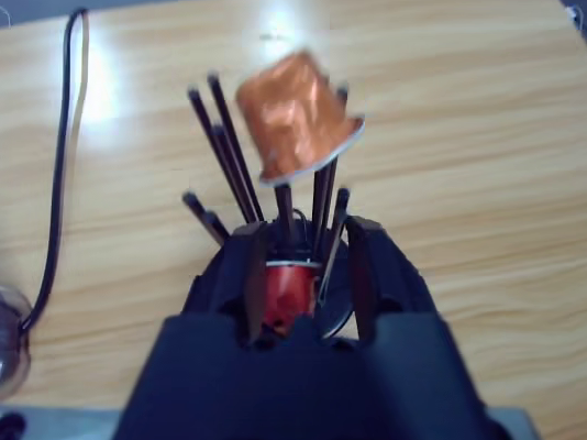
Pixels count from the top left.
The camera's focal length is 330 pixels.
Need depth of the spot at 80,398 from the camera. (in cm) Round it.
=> about 25 cm
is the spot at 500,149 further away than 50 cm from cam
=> no
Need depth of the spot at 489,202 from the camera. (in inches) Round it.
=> about 12 in
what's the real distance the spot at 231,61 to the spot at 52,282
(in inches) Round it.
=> about 11 in
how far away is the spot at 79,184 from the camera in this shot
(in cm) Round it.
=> about 31 cm
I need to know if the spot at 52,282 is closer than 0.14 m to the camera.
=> no
